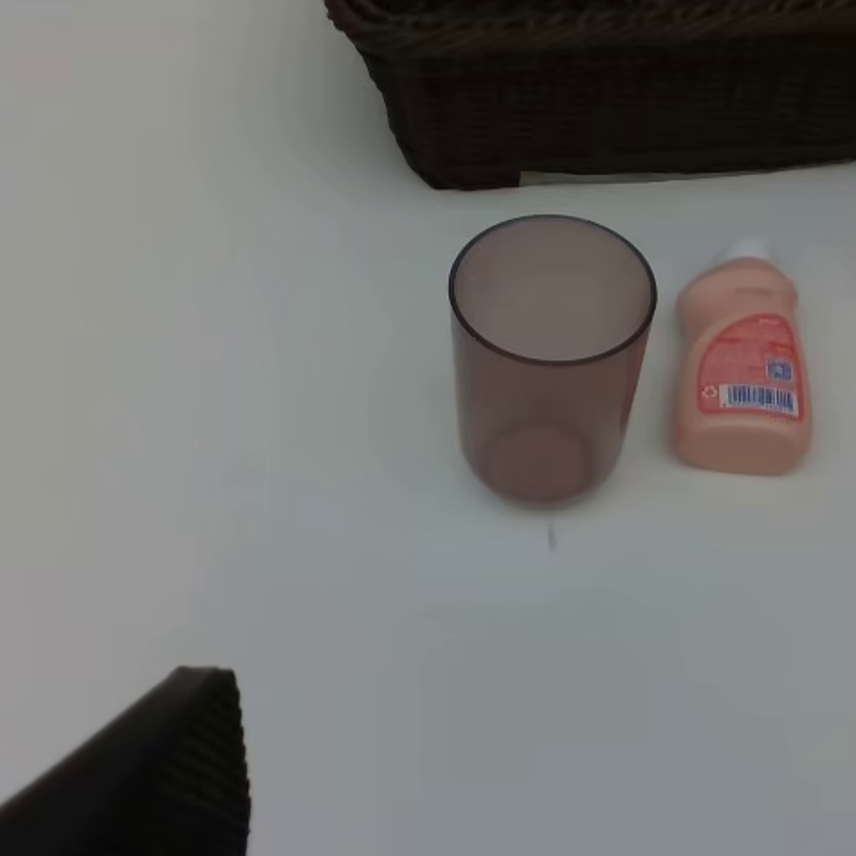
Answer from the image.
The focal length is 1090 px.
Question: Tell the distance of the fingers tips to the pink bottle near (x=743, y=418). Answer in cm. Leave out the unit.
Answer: 30.1

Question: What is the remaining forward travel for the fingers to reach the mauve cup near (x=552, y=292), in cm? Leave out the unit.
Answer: 26.2

